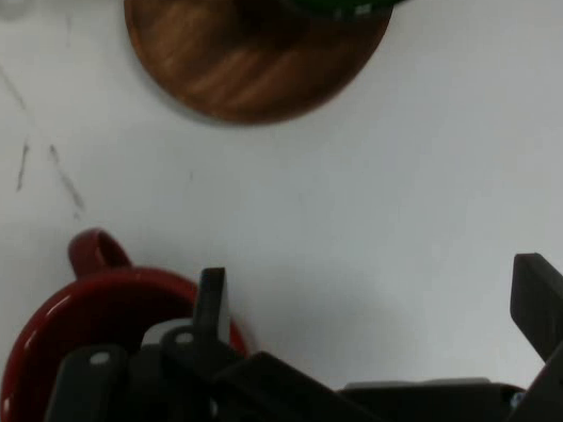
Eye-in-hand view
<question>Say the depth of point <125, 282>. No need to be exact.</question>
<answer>About 0.25 metres from the camera.</answer>
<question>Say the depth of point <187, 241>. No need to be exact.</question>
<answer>About 0.35 metres from the camera.</answer>
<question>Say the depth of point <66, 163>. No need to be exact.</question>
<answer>About 0.36 metres from the camera.</answer>
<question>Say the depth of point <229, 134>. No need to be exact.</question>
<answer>About 0.36 metres from the camera.</answer>
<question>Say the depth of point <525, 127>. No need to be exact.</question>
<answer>About 0.35 metres from the camera.</answer>
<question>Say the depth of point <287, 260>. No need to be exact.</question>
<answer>About 0.34 metres from the camera.</answer>
